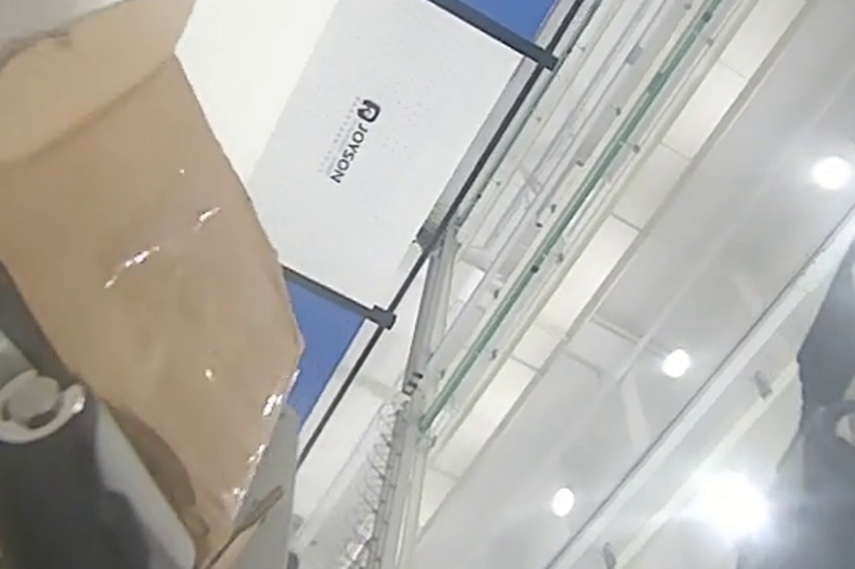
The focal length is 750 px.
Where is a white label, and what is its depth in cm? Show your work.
Position in the image: (403, 83)
Edges: (297, 270), (440, 9)
Apparent size = √((440 - 297)² + (270 - 9)²) = 298 px
Physical size ≈ 134.5 cm
Distance = focal length × physical size / apparent size = 750 × 134.5 / 298 = 338.5 cm
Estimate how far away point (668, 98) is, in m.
5.23
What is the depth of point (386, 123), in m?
3.19
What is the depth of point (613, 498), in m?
5.13
